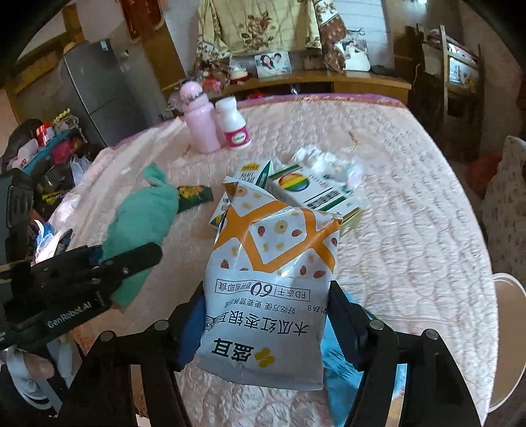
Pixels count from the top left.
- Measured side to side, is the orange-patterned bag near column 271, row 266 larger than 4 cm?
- yes
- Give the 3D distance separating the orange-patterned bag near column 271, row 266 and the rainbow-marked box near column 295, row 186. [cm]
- 12.7 cm
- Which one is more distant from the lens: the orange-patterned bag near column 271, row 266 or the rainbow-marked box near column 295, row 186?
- the rainbow-marked box
